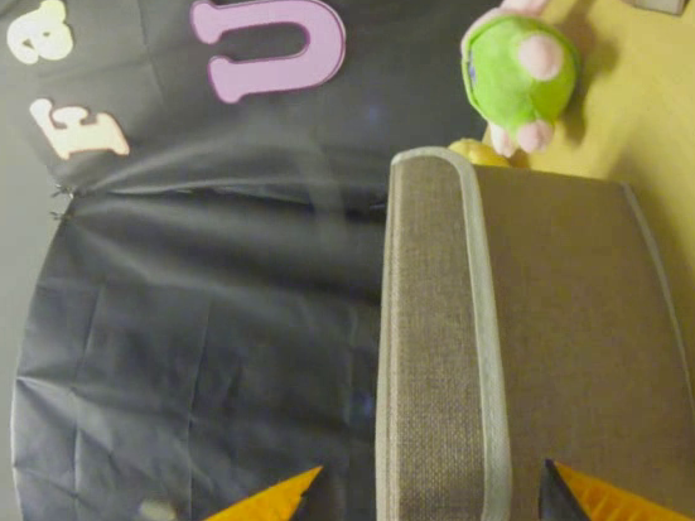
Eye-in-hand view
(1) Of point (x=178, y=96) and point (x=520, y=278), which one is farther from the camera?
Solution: Point (x=178, y=96) sits farther back.
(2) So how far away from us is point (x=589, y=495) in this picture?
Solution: Maybe 9.0 cm.
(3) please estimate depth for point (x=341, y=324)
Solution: About 92.3 cm from the camera.
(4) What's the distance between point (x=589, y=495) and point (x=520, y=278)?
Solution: Estimated: 13.0 cm.
